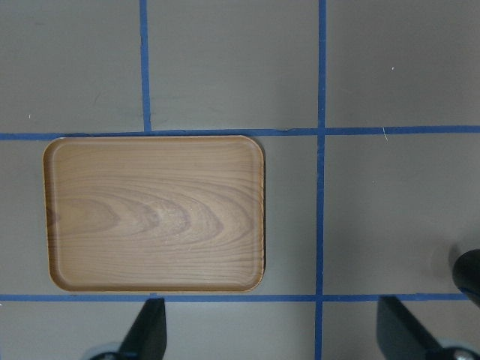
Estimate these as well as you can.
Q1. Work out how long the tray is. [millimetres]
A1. approx. 315 mm

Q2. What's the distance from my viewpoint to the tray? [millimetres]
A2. approx. 501 mm

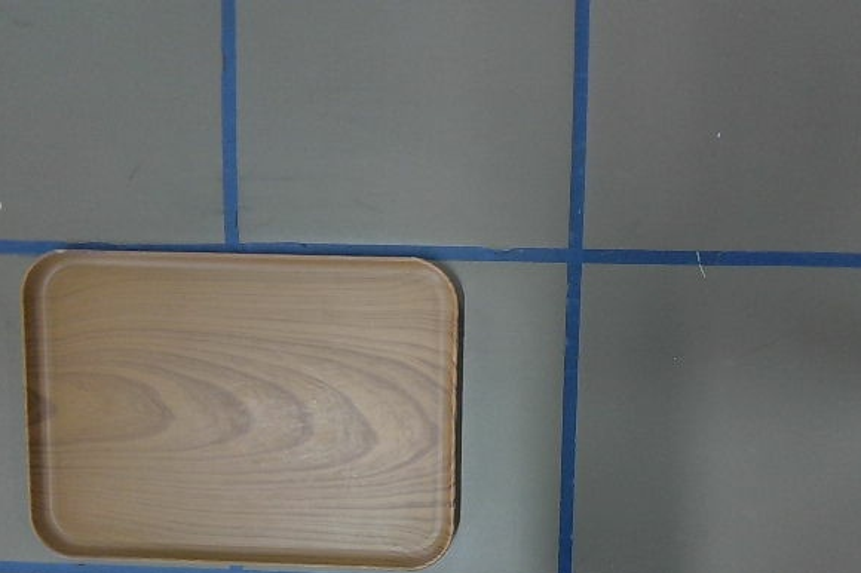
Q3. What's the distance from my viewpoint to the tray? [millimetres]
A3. approx. 500 mm

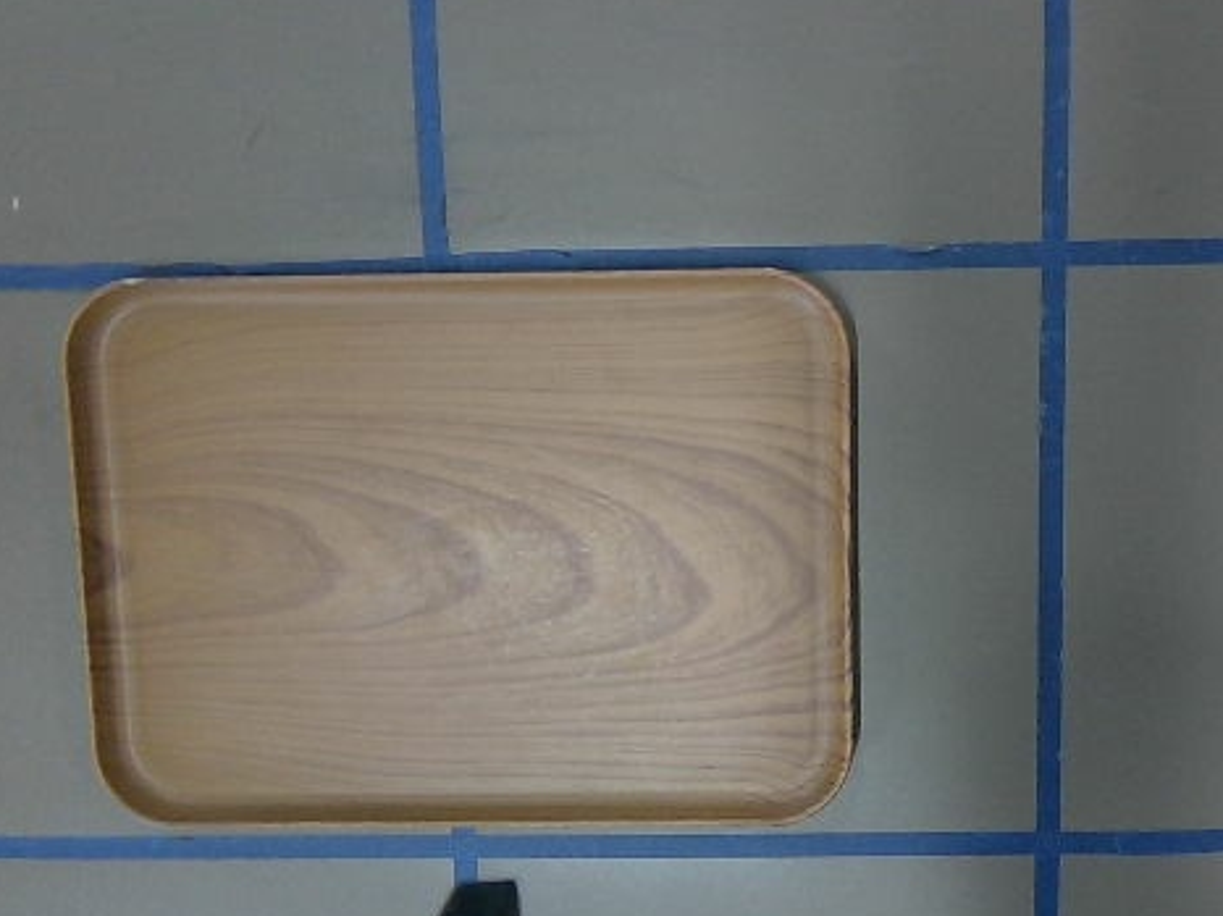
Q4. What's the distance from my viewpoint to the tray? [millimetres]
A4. approx. 495 mm

